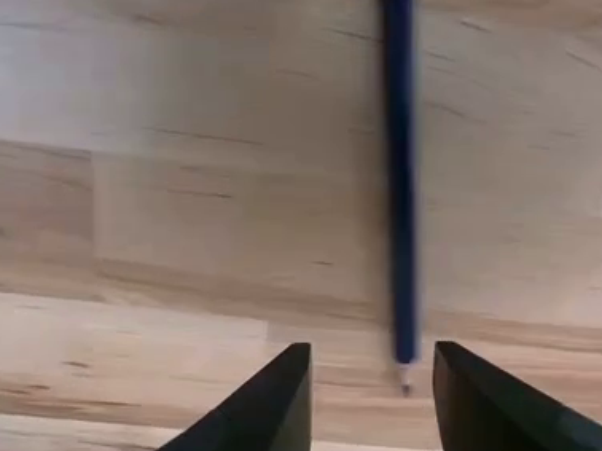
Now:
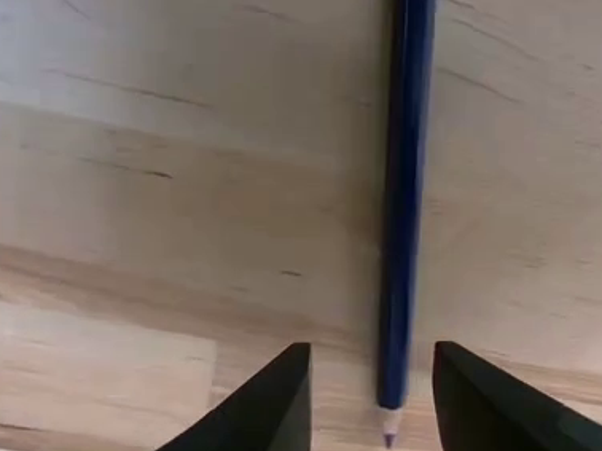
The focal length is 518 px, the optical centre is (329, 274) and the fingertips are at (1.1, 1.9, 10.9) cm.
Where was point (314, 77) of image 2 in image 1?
[329, 116]
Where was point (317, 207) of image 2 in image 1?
[338, 211]
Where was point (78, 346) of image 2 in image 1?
[161, 333]
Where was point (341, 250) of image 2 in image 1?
[359, 242]
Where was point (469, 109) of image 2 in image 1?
[447, 130]
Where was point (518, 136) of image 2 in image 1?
[486, 146]
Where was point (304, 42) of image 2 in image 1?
[320, 91]
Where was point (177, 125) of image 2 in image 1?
[234, 159]
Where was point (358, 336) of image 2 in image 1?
[377, 310]
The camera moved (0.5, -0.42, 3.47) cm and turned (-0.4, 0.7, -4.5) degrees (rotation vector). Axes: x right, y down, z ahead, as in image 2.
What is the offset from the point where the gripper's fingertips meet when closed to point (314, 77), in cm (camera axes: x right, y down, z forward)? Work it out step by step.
Same point in image 1: (329, 116)
Lens distortion: small
Corrected for the turn = (329, 116) rotated by (0.4, -0.7, 4.5) degrees = (335, 112)
Disparity in y = 112 - 77 = 35 px
Pixels from centre = 112 - 274 = -162 px
Depth = (focal length · move down - pixels from centre · move ahead) / disparity = (518 · (-0.42) - (-162) · 3.47) / 35 = (-217.56 - (-562.14)) / 35 = 344.58 / 35 = 9.8 cm
Right of the camera = (x - centre x) · depth / focal length = (314 - 329) · 9.8 / 518 = -0.3 cm
Down from the camera = (y - centre y) · depth / focal length = (77 - 274) · 9.8 / 518 = -3.7 cm
From the fingertips = (right, down, depth) - fingertips = (-0.3, -3.7, 9.8) - (1.1, 1.9, 10.9) = (-1.4, -5.6, -1.1) cm
Is that point where the fingertips would close? no
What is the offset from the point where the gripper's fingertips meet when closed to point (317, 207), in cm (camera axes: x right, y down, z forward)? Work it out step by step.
Same point in image 1: (338, 211)
Lens distortion: small
Corrected for the turn = (338, 211) rotated by (0.4, -0.7, 4.5) degrees = (337, 208)
Disparity in x = 337 - 317 = 20 px
Pixels from centre = 337 - 329 = 8 px
Depth = (focal length · move right - pixels from centre · move ahead) / disparity = (518 · 0.5 - 8 · 3.47) / 20 = (259 - 27.76) / 20 = 231.24 / 20 = 11.6 cm
Right of the camera = (x - centre x) · depth / focal length = (317 - 329) · 11.6 / 518 = -0.3 cm
Down from the camera = (y - centre y) · depth / focal length = (207 - 274) · 11.6 / 518 = -1.5 cm
From the fingertips = (right, down, depth) - fingertips = (-0.3, -1.5, 11.6) - (1.1, 1.9, 10.9) = (-1.4, -3.4, 0.7) cm
Is that point where the fingertips would close? no
